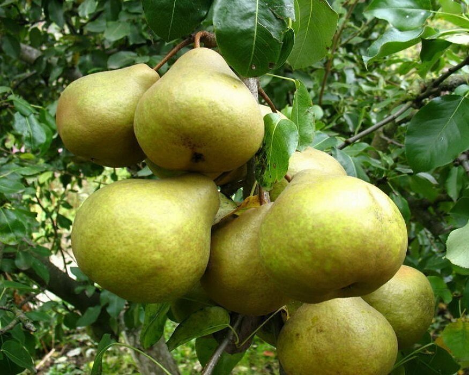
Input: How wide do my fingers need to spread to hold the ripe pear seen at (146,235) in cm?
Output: 7.6 cm
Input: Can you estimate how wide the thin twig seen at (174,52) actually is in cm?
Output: 0.4 cm
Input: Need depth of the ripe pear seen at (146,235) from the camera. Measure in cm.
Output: 43.4 cm
